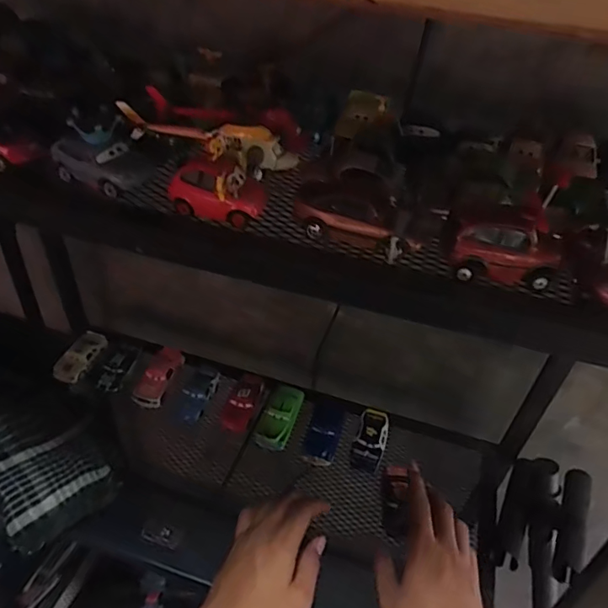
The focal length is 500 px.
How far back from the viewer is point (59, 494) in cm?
47.0

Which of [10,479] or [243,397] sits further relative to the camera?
[243,397]

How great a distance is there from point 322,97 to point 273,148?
0.108m

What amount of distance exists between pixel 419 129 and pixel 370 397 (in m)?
0.388

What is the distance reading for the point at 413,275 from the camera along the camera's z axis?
24.4 cm

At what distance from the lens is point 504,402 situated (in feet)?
1.899

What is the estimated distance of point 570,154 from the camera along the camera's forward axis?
31.8 cm

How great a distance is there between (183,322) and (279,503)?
32.5 cm

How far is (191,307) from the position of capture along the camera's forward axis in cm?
67.0

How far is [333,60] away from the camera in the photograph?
1.288 feet

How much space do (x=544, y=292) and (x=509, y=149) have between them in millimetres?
132

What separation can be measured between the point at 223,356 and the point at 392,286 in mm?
523

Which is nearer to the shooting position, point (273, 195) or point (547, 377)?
point (273, 195)

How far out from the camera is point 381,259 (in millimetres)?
247

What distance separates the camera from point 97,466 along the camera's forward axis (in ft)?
1.624

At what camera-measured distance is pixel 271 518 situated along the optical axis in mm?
437

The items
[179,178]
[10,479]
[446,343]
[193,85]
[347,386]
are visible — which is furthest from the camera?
[347,386]

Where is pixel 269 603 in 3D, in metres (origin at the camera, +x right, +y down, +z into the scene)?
(-0.028, 0.236, 0.395)

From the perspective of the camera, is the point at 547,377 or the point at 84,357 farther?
the point at 84,357

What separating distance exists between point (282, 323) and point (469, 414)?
257 millimetres

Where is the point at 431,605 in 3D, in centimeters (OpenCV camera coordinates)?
(9.9, 23.5, 39.0)

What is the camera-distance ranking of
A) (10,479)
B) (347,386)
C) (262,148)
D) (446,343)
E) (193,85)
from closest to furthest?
(262,148), (193,85), (10,479), (446,343), (347,386)

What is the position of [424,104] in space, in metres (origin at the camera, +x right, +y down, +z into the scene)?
(0.096, -0.159, 0.399)
